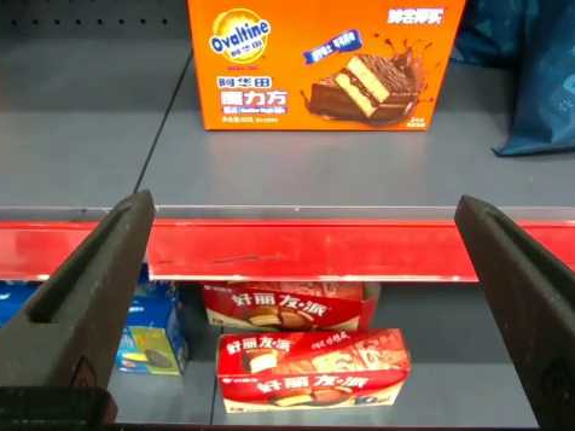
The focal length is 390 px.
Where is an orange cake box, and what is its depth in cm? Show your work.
Location: (314, 64)
Edges: (196, 65), (446, 65)
Span in pixels = 446 − 196 = 250 px
Actual span ≈ 17.3 cm
Distance = focal length × actual span / span in pixels = 390 × 17.3 / 250 = 27.0 cm
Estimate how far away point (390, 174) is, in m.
0.267
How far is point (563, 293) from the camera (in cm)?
8.5
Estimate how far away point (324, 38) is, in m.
0.259
